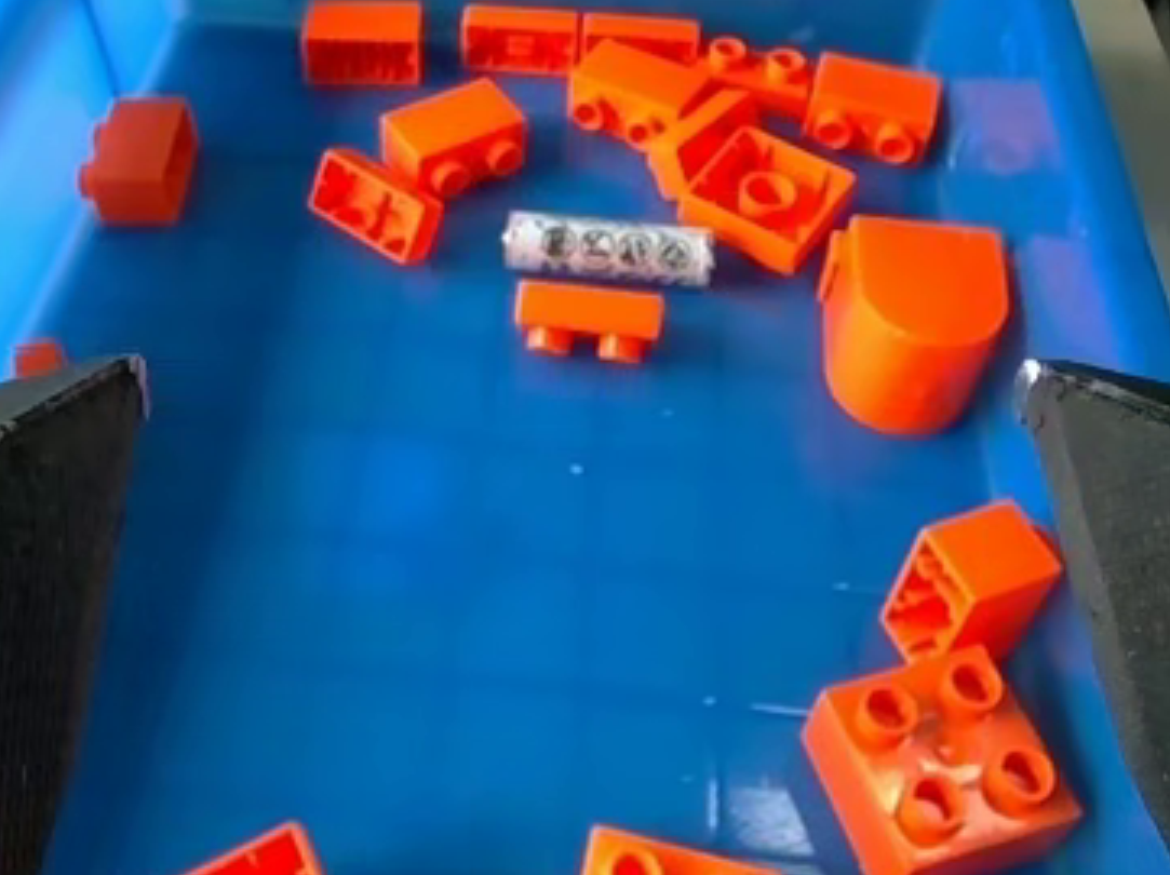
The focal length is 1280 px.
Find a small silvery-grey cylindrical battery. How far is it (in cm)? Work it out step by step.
Pixel: (575, 247)
Endpoints: (503, 239), (710, 258)
Size in pixels = √((710 - 503)² + (258 - 239)²) = 208 px
Physical size ≈ 4.6 cm
Distance from the camera = focal length × physical size / size in pixels = 1280 × 4.6 / 208 = 28.3 cm
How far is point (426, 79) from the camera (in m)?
0.338
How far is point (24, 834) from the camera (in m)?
0.071
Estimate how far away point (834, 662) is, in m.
0.230
